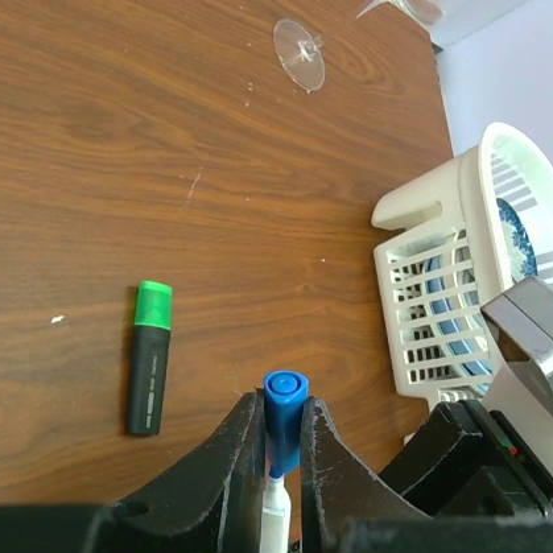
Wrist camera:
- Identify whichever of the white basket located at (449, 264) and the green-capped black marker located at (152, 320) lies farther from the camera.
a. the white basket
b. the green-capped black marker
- a.
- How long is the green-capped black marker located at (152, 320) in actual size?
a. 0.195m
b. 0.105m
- b.
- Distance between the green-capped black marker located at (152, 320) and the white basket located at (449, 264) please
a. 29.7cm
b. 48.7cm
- a.
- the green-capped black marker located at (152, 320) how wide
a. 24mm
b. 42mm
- a.
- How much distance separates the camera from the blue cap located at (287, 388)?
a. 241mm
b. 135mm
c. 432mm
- b.
